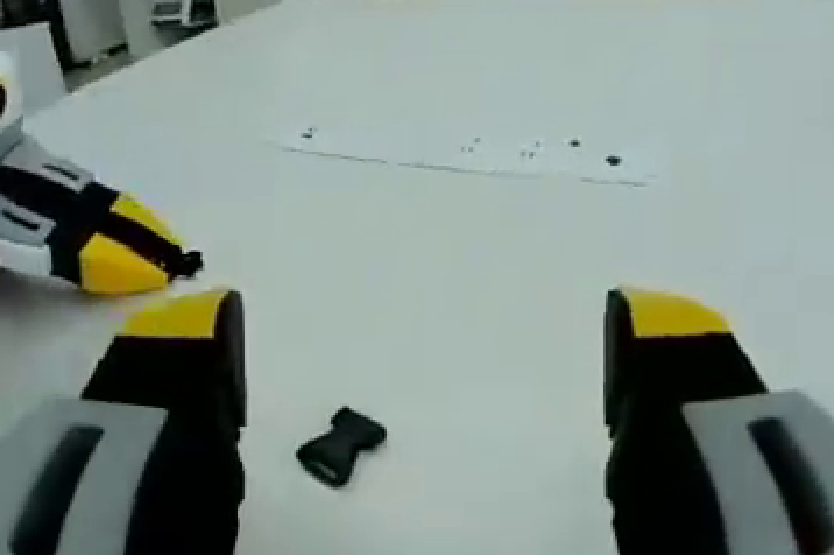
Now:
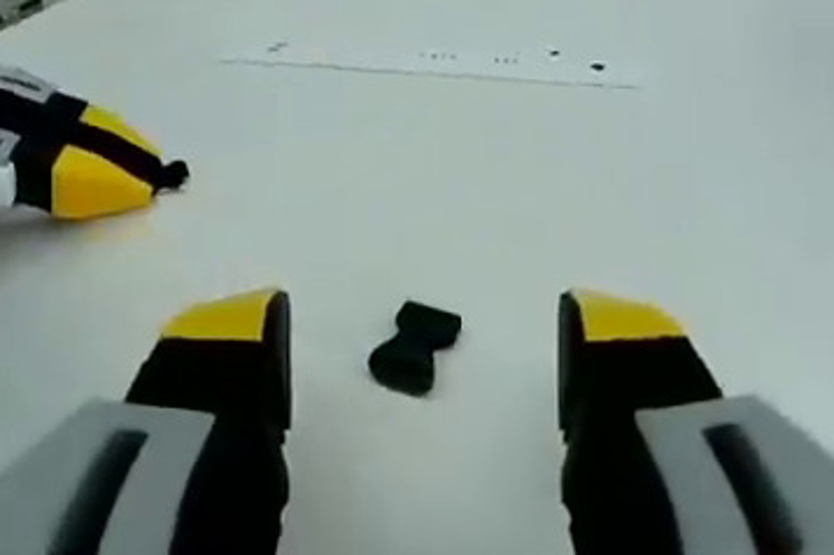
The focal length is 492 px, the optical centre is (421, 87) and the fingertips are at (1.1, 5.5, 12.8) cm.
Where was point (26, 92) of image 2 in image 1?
[66, 180]
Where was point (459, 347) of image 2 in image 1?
[384, 451]
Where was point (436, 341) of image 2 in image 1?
[361, 443]
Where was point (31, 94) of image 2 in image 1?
[69, 183]
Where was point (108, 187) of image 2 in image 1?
[129, 271]
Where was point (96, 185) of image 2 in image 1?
[119, 269]
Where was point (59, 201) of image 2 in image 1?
[87, 278]
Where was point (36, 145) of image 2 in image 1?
[69, 231]
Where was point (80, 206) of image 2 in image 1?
[106, 284]
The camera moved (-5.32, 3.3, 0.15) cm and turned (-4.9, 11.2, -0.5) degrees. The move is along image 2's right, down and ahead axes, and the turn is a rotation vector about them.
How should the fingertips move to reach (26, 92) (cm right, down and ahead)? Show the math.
Same point in image 1: (66, 180)
Lens distortion: noticeable, but triangulation still works here
Corrected for the turn = (66, 180) rotated by (4.9, -11.2, 0.5) degrees = (-101, 146)
Shift in x = -101 - 26 = -127 px
Pixels from centre = -101 - 421 = -522 px
Depth = (focal length · move right - pixels from centre · move ahead) / shift = (492 · (-5.32) - (-522) · 0.15) / (-127) = (-2617.44 - (-78.3)) / (-127) = -2539.14 / (-127) = 20.0 cm
Right of the camera ≈ -21.0 cm
Down from the camera ≈ 0.3 cm
From the fingertips = (right, down, depth) - fingertips = (-21.0, 0.3, 20.0) - (1.1, 5.5, 12.8) = (-22.1, -5.2, 7.2) cm
Between the fingers? no
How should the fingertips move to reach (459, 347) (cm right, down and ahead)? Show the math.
Same point in image 1: (384, 451)
Lens distortion: too large to triangulate
Estimated depth ≈ 13.9 cm
Right of the camera ≈ 1.2 cm
Down from the camera ≈ 8.2 cm
From the fingertips = (right, down, depth) - fingertips = (1.2, 8.2, 13.9) - (1.1, 5.5, 12.8) = (0.1, 2.7, 1.1) cm
Between the fingers? no
